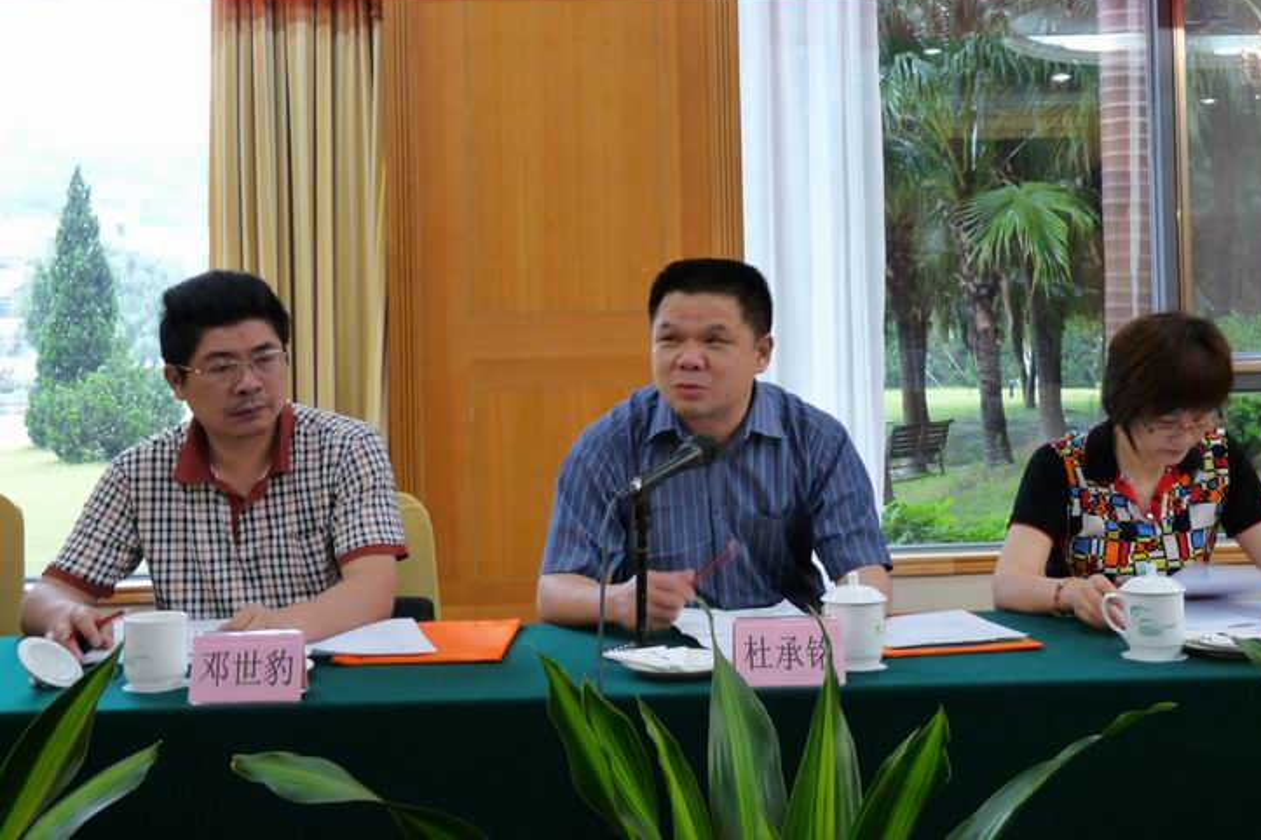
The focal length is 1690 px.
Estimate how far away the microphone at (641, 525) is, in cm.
246.0
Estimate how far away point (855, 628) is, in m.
2.240
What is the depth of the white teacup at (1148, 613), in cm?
226.0
